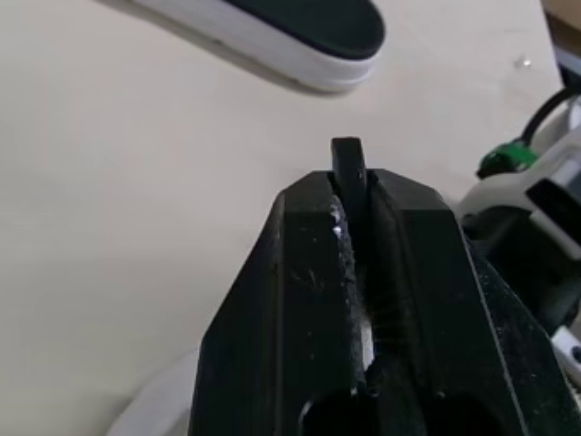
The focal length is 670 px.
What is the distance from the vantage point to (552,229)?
0.783 ft

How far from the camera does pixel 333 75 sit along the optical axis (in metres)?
0.36

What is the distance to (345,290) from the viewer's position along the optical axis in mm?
69

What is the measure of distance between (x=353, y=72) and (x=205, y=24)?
84 mm

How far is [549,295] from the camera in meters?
0.23

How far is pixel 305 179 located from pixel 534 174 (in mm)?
162

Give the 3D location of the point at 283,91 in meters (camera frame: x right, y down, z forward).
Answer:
(-0.004, -0.068, 0.358)

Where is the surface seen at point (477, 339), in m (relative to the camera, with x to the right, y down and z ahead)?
(0.018, 0.011, 0.065)

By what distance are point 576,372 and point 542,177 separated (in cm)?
6.6

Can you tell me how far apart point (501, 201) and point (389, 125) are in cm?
13.4

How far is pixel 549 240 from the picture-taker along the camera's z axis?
24.1cm

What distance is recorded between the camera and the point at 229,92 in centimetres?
33.8

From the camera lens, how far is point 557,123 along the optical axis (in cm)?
25.6

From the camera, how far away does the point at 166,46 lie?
0.34 meters

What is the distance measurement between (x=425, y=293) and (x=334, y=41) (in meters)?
0.30

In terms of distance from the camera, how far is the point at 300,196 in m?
0.09

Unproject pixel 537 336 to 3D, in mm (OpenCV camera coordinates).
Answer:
(24, 12, 68)
